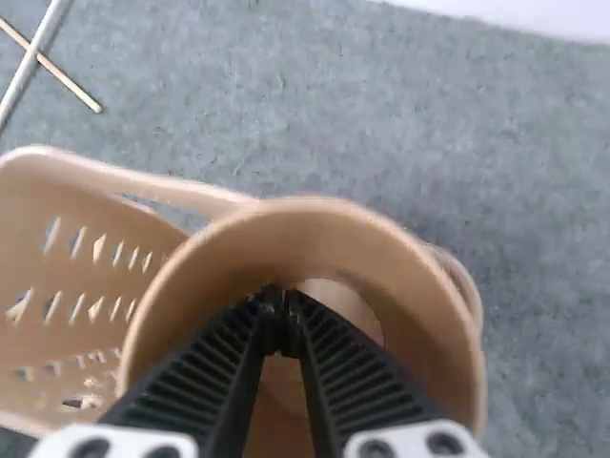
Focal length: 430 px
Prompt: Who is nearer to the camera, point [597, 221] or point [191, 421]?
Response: Measured from the camera, the closer of point [597, 221] and point [191, 421] is point [191, 421].

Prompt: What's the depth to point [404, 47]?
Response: Point [404, 47] sits 0.346 metres from the camera.

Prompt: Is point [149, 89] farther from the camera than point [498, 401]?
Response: Yes.

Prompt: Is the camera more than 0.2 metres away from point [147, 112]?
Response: Yes.

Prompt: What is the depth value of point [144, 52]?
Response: Point [144, 52] sits 0.355 metres from the camera.

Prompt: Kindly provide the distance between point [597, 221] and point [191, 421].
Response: The vector from point [597, 221] to point [191, 421] has a length of 0.306 metres.

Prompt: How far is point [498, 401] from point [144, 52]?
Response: Point [144, 52] lies at a distance from point [498, 401] of about 0.366 metres.

